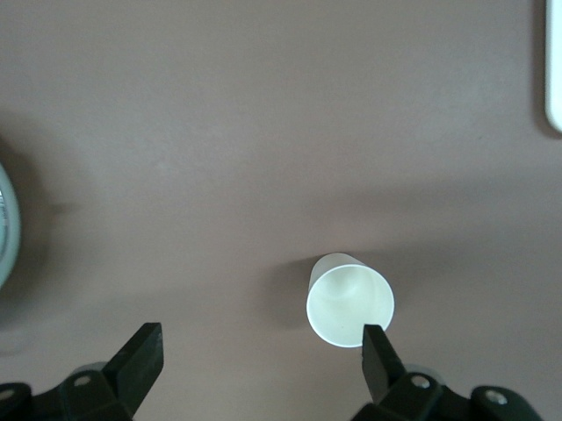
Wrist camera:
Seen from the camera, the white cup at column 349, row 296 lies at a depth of 15 inches.
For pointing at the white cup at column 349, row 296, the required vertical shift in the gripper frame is down.
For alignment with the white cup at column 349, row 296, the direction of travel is right.
